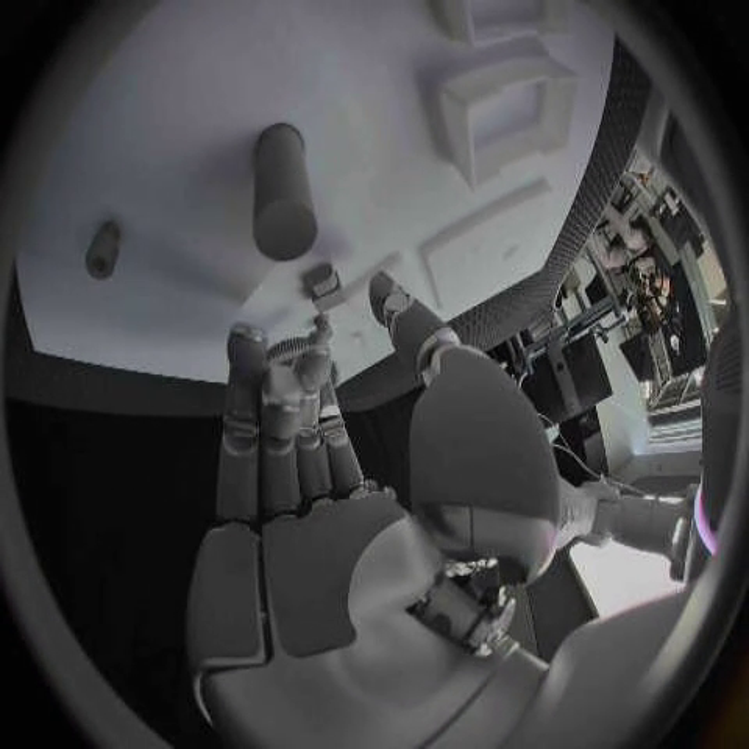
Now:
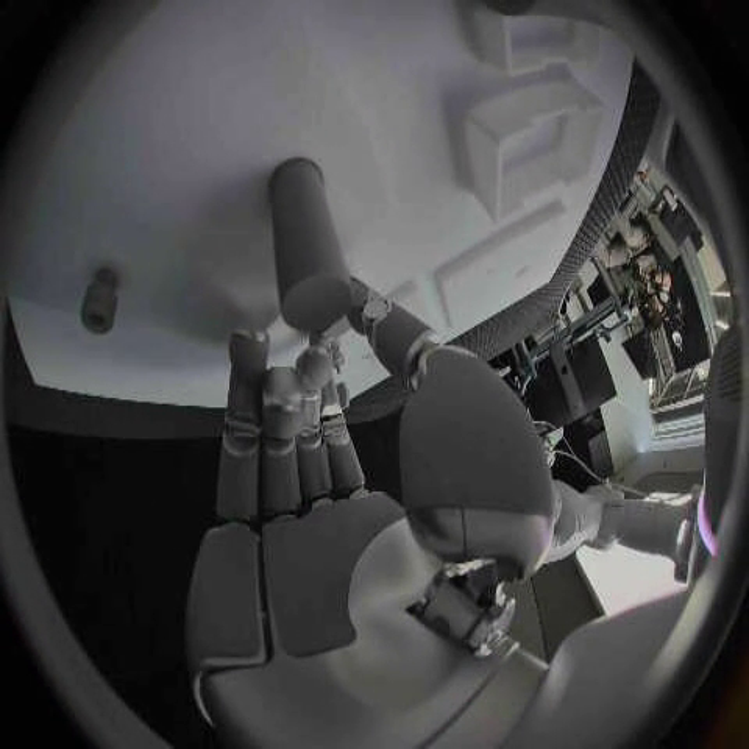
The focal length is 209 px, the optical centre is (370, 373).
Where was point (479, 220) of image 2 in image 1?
[462, 194]
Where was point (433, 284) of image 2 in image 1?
[419, 259]
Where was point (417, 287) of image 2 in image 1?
[403, 260]
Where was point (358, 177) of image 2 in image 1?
[337, 144]
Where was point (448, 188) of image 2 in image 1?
[427, 158]
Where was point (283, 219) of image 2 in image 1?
[263, 169]
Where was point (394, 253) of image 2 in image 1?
[376, 222]
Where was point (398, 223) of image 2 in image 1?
[379, 192]
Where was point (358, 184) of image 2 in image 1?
[338, 152]
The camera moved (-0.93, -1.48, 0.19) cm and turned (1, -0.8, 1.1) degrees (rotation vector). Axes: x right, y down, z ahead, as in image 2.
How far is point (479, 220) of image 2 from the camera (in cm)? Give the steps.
Same point in image 1: (462, 194)
Lens distortion: too large to triangulate
Depth ~ 10.5 cm
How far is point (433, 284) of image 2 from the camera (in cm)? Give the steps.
Same point in image 1: (419, 259)
Lens distortion: too large to triangulate
Depth ~ 15.0 cm
